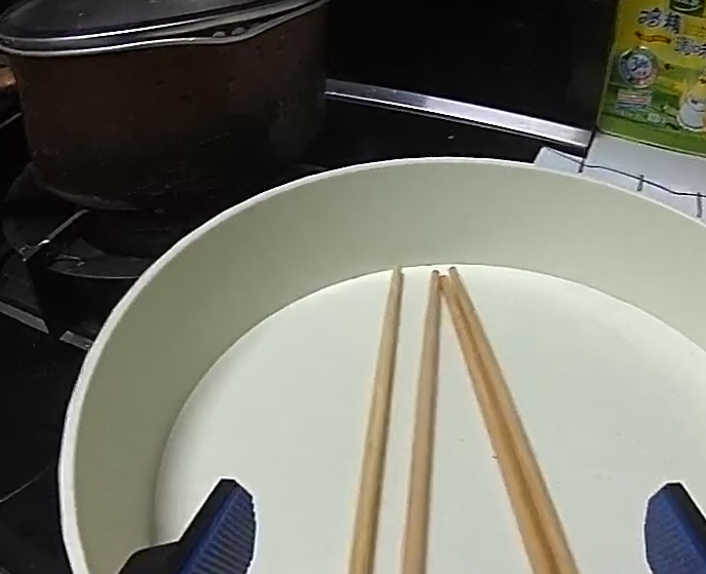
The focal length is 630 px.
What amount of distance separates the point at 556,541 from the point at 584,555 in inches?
0.47

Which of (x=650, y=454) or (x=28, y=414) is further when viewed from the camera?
(x=28, y=414)

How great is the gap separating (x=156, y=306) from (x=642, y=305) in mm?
227

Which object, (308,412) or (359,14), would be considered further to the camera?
(359,14)

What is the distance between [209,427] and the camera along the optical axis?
0.239 m

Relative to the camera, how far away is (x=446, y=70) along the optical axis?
52.9 centimetres

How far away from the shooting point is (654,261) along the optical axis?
279 millimetres

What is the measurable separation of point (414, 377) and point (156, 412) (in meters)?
0.105

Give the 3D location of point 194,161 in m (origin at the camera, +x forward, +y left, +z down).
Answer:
(0.290, 0.076, -0.059)

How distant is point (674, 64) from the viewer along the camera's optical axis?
479mm

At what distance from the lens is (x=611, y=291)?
0.299 metres

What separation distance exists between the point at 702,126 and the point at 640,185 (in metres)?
0.135

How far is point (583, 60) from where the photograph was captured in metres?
0.470

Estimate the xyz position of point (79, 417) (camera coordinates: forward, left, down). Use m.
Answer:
(0.171, 0.082, 0.037)

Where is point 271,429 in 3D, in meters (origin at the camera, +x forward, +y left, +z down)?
(0.239, 0.033, 0.055)

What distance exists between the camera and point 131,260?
305 mm

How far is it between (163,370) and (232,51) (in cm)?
13.9

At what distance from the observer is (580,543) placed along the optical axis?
19.5cm

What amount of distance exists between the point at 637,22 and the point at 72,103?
457 millimetres

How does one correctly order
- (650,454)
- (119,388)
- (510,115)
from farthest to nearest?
1. (510,115)
2. (650,454)
3. (119,388)

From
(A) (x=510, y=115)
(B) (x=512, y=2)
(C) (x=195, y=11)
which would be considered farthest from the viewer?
(A) (x=510, y=115)

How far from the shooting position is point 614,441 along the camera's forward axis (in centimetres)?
23.1
